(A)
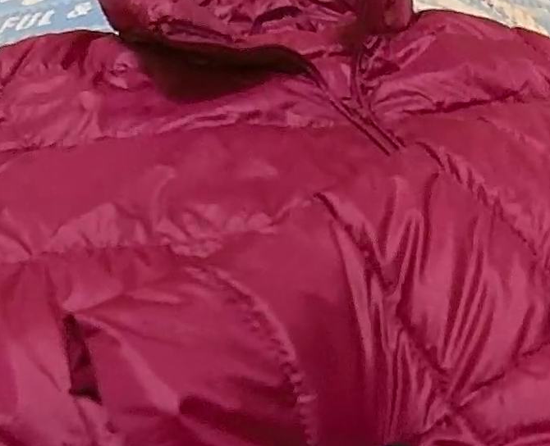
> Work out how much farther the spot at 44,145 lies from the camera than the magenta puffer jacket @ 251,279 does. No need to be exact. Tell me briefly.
Around 6 centimetres deeper.
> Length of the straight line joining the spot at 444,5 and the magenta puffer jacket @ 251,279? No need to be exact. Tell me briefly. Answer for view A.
They're about 38 centimetres apart.
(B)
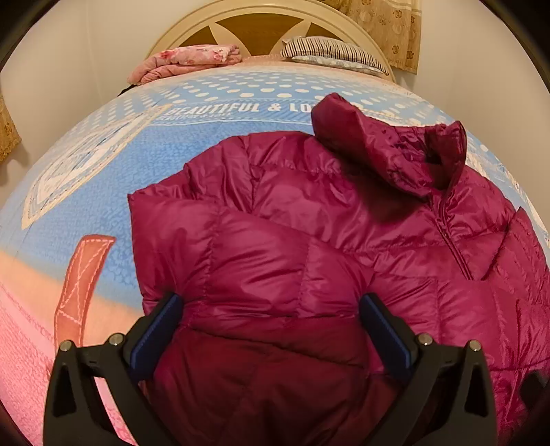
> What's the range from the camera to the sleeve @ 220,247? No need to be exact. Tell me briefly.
Estimated at 9 centimetres.
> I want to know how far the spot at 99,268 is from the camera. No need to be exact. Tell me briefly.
I'd say 11 centimetres.
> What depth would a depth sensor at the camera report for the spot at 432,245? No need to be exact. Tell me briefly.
That's 12 centimetres.
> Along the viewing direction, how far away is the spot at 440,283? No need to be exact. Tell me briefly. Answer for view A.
Around 13 centimetres.
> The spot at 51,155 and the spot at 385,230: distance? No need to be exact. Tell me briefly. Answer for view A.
About 12 centimetres.
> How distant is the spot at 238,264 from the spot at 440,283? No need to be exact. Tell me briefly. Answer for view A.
Around 5 centimetres.
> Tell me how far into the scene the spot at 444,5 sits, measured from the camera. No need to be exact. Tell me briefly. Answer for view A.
Around 39 centimetres.
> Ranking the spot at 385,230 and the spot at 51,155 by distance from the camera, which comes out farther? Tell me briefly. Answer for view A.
The spot at 51,155 is further away.
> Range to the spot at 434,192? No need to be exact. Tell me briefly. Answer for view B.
That's 14 centimetres.
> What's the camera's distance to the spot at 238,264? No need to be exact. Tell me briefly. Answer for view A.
12 centimetres or so.
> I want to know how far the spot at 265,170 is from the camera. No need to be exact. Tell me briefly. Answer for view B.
About 13 centimetres.
